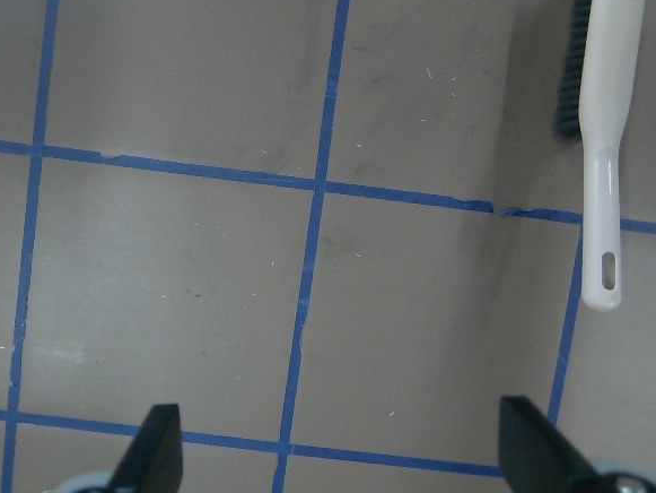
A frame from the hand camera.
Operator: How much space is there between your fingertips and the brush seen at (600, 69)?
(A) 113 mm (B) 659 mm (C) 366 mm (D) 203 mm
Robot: (C) 366 mm
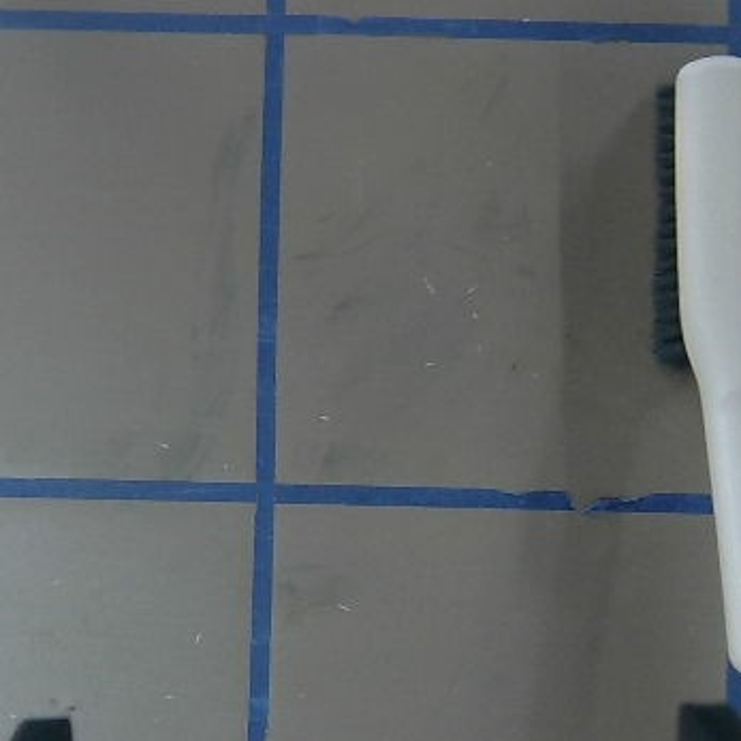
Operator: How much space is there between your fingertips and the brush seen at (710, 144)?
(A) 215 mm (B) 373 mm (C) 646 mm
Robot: (B) 373 mm
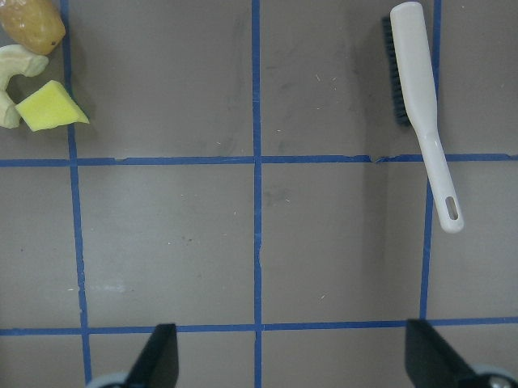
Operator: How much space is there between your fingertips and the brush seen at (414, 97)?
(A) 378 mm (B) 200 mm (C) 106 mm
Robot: (A) 378 mm
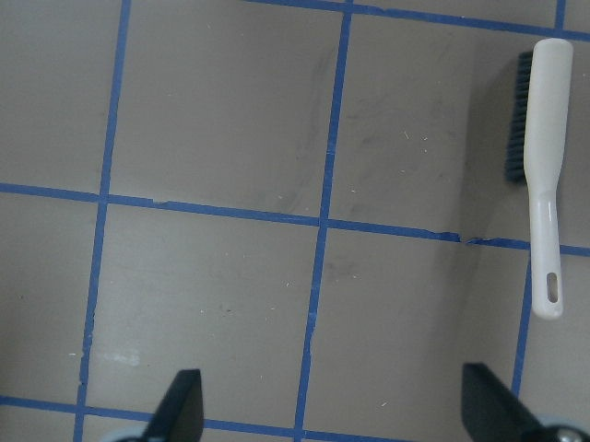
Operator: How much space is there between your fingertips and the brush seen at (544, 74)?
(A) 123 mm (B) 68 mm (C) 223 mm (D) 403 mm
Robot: (D) 403 mm
